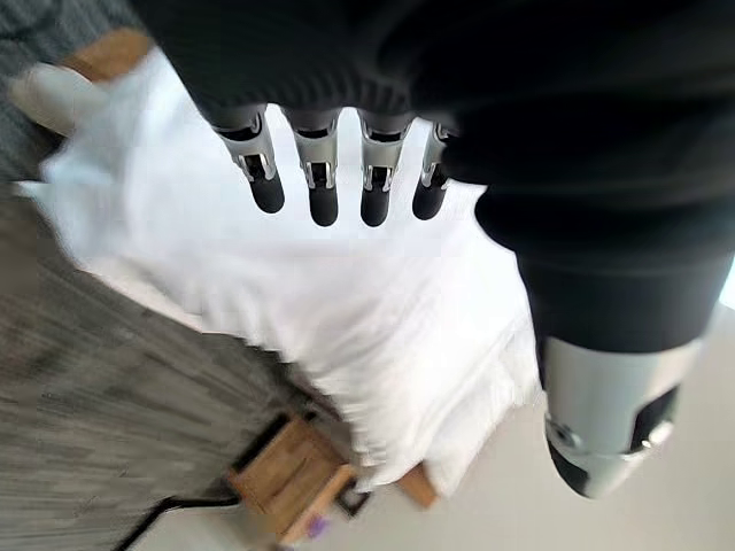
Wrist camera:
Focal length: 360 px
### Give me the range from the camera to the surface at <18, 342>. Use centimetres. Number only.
67.1

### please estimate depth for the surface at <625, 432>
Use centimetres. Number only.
7.3

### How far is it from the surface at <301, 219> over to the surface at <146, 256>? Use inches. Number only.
5.3

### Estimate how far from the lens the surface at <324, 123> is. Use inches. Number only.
4.7

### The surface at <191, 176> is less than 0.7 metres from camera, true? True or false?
True

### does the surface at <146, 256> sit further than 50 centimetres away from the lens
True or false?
False

